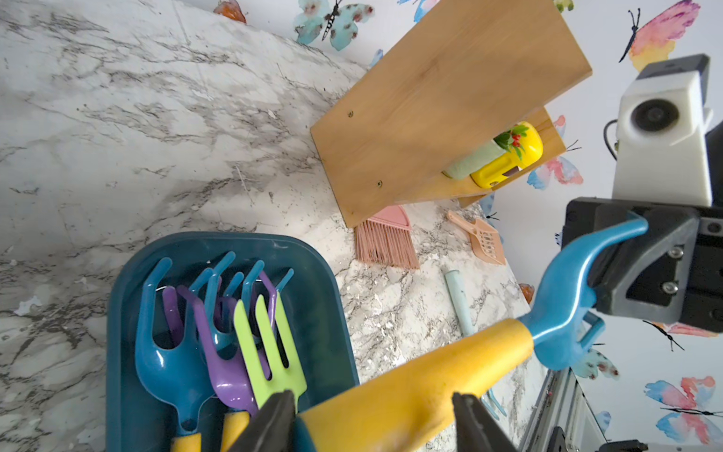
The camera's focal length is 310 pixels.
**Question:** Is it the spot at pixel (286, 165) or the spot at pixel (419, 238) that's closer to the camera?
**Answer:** the spot at pixel (286, 165)

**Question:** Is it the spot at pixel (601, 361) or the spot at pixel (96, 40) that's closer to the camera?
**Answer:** the spot at pixel (96, 40)

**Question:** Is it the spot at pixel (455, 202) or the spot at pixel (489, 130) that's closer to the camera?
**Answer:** the spot at pixel (489, 130)

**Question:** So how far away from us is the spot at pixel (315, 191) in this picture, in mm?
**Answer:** ~420 millimeters

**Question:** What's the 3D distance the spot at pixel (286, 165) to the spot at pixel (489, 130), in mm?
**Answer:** ~242 millimeters

